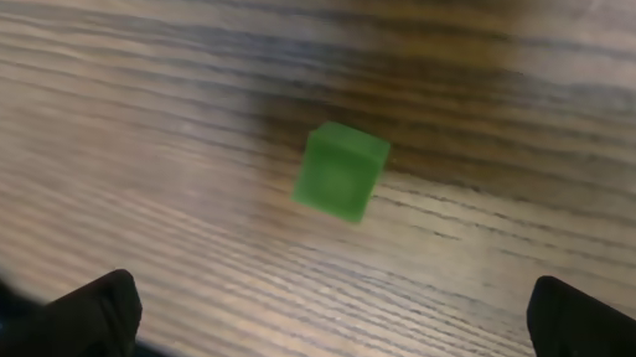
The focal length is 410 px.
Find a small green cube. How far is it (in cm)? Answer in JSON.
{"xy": [342, 172], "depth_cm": 13.5}
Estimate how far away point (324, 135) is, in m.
0.138
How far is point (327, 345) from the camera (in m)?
0.189
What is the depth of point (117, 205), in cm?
18.9
